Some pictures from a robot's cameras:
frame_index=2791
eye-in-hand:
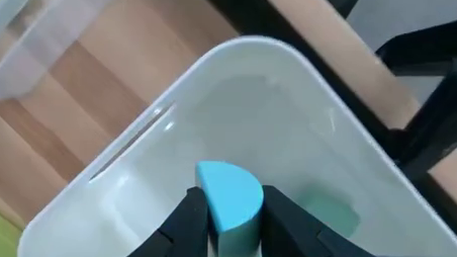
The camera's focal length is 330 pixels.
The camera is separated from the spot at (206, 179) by 100 mm.
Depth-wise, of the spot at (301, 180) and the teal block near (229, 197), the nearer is the teal block near (229, 197).
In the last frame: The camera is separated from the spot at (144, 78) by 195 mm.
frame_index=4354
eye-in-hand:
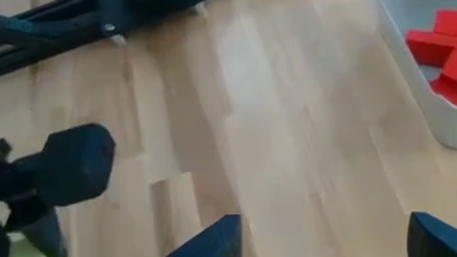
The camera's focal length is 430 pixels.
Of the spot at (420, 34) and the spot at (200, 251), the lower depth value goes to the spot at (200, 251).
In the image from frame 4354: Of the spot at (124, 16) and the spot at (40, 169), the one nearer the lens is the spot at (40, 169).
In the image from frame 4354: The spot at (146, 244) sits 416 mm from the camera.
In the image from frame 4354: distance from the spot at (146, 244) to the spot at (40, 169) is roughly 154 mm
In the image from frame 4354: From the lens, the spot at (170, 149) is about 460 mm away.
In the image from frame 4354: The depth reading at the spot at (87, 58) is 563 mm.
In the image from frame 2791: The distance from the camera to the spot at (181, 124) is 198 mm.
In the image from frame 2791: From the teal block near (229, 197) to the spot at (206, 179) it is 10 mm.
